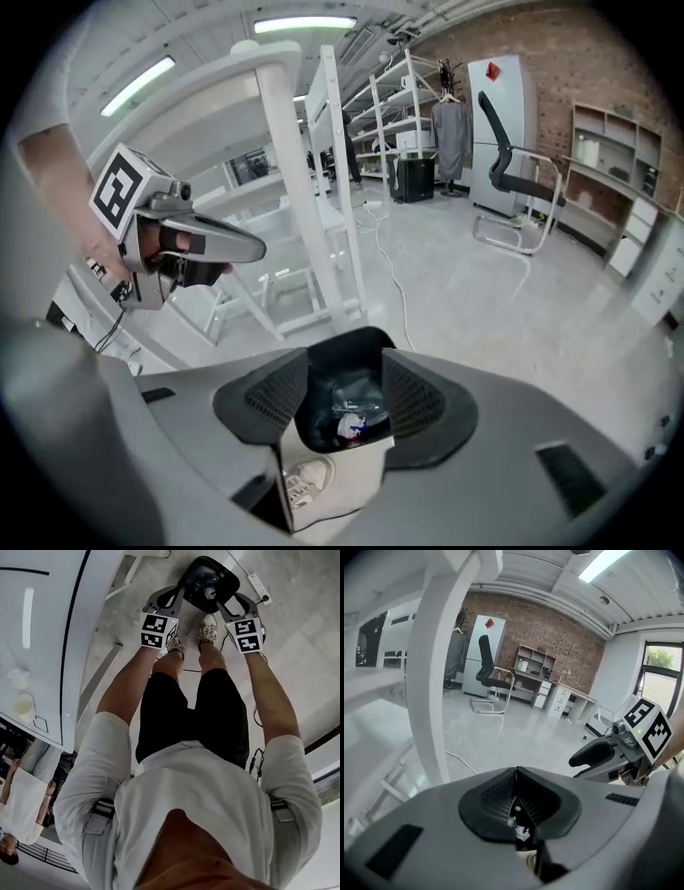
The camera's distance to the bin near (364, 340) comes out to 14.6 in.
Going straight from the spot at pixel (442, 278) to the bin near (364, 340) covers 24.0 in.
The image puts the spot at pixel (412, 160) at a depth of 57.5 in.
When the spot at pixel (442, 278) and the spot at pixel (376, 174) are compared by camera distance, the farther is the spot at pixel (376, 174).
In this image, the depth of the spot at pixel (388, 185) is roughly 111.1 in.
In this image, the depth of the spot at pixel (369, 234) is roughly 49.1 in.
The spot at pixel (256, 232) is at a depth of 18.5 in.
